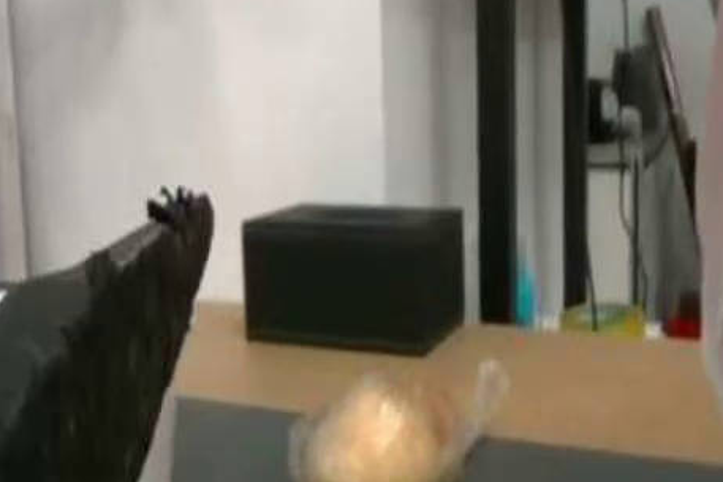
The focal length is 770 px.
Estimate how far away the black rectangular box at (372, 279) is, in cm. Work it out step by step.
True size ~ 22.5 cm
Opposite edges: (244, 276), (462, 282)
Size in pixels = sqrt((462 - 244)**2 + (282 - 276)**2) = 218 px
Depth = focal length * true size / size in pixels = 770 * 22.5 / 218 = 79.5 cm
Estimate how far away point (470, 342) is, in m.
0.779
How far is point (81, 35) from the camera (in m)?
1.004
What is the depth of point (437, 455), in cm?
46.9
